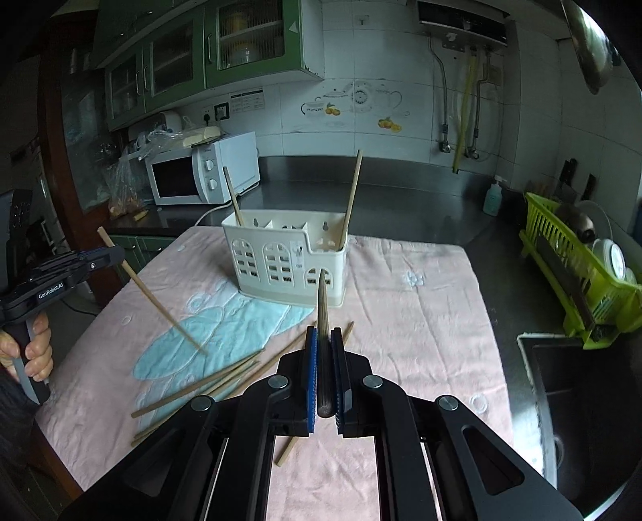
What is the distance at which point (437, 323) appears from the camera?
14.46 inches

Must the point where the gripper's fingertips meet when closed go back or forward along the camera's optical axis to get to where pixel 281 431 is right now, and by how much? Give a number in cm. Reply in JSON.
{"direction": "back", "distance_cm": 6.9}

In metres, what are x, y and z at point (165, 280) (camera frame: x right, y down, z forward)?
(-0.351, 0.017, 0.482)

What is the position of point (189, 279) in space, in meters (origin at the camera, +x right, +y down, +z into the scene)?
(-0.282, 0.013, 0.483)

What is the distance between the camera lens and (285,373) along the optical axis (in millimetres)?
83

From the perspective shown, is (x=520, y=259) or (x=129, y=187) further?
(x=129, y=187)

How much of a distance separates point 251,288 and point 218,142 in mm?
610

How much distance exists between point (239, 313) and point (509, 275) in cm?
61.5

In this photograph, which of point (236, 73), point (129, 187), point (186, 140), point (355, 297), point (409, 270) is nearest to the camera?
point (355, 297)

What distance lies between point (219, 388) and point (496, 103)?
127.3cm

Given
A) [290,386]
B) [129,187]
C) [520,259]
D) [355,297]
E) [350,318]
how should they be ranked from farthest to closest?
[129,187], [520,259], [355,297], [350,318], [290,386]

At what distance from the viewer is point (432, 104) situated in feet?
2.491

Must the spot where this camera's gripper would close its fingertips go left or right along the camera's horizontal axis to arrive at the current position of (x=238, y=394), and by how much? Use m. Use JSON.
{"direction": "left", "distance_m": 0.108}

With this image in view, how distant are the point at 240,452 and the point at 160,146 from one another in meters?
1.122

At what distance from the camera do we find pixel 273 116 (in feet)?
3.082

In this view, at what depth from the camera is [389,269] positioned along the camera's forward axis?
1.606ft

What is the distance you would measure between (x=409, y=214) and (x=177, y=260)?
702 millimetres

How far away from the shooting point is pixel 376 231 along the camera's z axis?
2.143ft

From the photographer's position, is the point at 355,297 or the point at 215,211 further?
the point at 215,211

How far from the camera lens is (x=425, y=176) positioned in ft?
3.081

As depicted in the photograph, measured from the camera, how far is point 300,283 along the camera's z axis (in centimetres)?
38.9

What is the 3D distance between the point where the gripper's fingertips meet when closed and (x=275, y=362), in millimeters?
226

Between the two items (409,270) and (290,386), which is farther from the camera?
(409,270)

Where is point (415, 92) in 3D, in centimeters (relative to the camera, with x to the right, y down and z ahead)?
(38.7, -73.1, 74.9)

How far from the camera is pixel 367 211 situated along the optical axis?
769 mm

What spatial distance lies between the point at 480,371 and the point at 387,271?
0.268 meters

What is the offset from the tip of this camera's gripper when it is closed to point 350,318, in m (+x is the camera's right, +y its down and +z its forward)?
(0.048, 0.036, 0.260)
